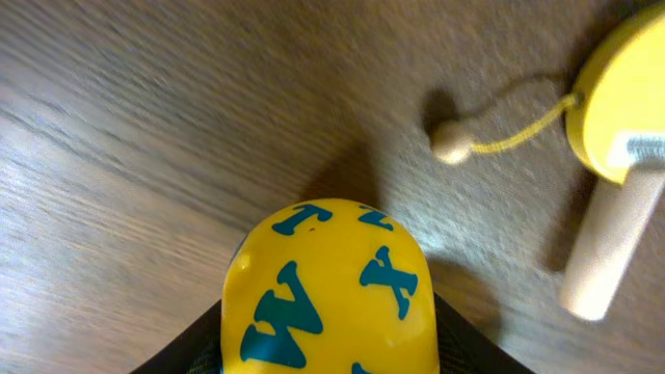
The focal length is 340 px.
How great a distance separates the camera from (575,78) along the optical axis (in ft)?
0.315

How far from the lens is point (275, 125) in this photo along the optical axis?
0.099 meters

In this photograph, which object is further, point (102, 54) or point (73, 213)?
point (73, 213)

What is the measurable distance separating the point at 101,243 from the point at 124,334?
1.90 inches

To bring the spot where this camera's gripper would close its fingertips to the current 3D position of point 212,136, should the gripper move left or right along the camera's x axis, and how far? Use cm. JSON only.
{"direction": "left", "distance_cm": 3.5}

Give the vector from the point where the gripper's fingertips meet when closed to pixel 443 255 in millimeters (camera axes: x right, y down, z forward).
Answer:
(42, -8, 31)

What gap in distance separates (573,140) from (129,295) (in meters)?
0.164

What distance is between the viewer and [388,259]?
2.98 inches

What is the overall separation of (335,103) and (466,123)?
40 millimetres

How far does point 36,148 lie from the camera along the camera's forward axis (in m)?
0.099

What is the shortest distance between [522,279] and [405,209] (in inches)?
2.48

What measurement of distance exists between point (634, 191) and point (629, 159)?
11 millimetres

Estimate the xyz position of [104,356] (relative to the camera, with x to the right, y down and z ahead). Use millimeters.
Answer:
(-101, 74, 147)

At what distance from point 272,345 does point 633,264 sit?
15.0 centimetres

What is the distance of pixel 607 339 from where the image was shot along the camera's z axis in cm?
15.8

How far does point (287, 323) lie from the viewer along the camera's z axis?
6.5cm

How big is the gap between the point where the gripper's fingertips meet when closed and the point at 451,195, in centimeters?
5.4

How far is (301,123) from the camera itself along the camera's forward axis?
99mm

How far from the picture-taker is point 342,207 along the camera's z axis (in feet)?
0.280

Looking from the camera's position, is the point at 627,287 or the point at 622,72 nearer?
the point at 622,72

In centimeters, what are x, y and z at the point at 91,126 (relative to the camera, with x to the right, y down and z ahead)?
(-7.0, -1.8, 9.7)

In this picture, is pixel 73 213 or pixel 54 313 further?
pixel 54 313

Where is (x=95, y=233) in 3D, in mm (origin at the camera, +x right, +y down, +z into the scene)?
(-82, 16, 115)

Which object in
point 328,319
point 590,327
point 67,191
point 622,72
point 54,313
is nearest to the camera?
point 328,319

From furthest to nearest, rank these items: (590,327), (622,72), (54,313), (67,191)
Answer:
(590,327) → (54,313) → (67,191) → (622,72)

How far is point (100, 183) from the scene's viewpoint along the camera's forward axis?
0.346ft

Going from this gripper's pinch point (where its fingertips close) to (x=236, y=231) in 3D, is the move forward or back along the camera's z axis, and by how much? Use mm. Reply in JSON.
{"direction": "forward", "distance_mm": 21}
